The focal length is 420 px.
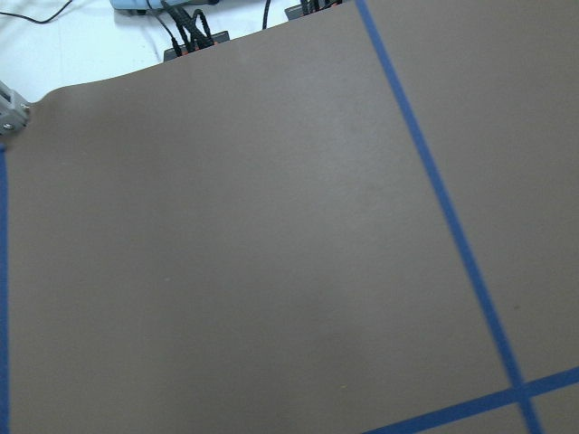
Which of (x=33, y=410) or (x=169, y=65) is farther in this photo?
(x=169, y=65)

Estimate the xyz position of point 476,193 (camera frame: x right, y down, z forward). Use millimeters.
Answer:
(160, -19, 358)

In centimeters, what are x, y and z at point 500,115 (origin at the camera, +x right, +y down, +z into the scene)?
(19.3, -9.1, 38.0)

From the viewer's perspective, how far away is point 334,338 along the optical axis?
33.1cm

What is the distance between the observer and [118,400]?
333mm

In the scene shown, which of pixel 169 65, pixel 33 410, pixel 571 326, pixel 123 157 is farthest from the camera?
pixel 169 65

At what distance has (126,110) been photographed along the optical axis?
1.415ft

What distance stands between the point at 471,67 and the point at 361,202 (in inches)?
6.90

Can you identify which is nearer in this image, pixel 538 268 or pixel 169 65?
pixel 538 268

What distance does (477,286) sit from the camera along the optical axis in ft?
1.09

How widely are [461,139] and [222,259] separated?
24.0cm

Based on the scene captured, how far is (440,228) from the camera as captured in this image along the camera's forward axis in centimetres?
35.2

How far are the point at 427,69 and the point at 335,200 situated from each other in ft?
0.54

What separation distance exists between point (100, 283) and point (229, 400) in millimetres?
153

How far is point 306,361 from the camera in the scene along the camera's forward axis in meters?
0.33

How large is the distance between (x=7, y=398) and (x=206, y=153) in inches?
10.56

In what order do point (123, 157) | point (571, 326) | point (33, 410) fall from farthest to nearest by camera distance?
1. point (123, 157)
2. point (33, 410)
3. point (571, 326)

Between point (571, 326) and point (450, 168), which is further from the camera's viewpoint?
point (450, 168)

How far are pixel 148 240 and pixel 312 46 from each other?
254 millimetres

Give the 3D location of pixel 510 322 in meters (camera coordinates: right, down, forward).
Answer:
(0.170, 0.082, 0.320)

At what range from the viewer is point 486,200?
1.165 ft

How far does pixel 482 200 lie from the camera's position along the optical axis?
355 mm

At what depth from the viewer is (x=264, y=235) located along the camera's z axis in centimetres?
36.8
